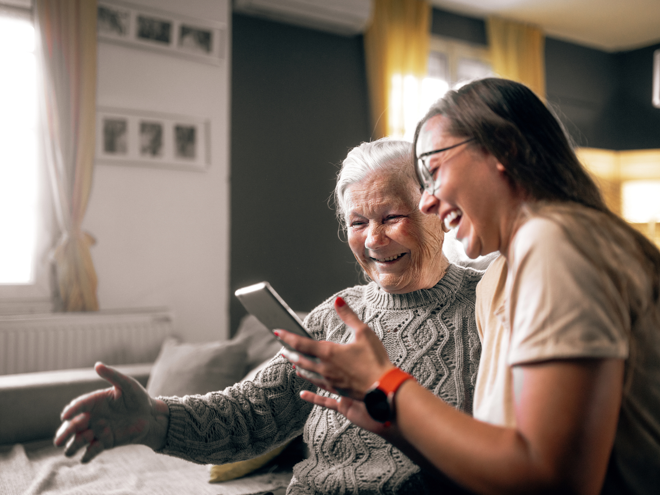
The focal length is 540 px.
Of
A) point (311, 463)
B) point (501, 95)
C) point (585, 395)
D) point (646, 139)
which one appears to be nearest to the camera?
point (585, 395)

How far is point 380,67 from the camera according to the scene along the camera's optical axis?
14.8 ft

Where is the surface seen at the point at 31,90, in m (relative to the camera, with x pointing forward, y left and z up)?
(3.39, 1.86, 0.98)

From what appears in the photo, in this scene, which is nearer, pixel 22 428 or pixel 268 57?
pixel 22 428

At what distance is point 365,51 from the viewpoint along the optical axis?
14.9ft

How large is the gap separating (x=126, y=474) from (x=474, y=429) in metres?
1.62

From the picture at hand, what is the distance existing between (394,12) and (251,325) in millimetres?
3147

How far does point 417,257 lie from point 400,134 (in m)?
3.46

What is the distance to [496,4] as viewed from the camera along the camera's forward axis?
16.2ft

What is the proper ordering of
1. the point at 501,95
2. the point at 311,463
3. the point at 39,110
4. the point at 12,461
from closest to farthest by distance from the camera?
the point at 501,95 < the point at 311,463 < the point at 12,461 < the point at 39,110

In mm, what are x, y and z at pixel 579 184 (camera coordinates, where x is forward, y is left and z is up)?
(756, -351, 89)

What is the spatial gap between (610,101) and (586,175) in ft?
20.6

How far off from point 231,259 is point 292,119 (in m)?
1.19

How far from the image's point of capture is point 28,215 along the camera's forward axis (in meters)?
3.39

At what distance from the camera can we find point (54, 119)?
3.29 meters

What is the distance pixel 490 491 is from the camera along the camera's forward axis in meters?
0.62

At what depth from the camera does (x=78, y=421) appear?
2.96ft

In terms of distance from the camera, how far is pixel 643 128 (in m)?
6.02

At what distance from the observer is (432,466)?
0.77 metres

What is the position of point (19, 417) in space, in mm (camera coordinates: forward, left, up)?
(2293, 1309, -714)

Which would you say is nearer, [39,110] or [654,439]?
[654,439]

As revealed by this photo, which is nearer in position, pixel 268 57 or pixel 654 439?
pixel 654 439

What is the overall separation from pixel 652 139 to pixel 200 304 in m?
5.20
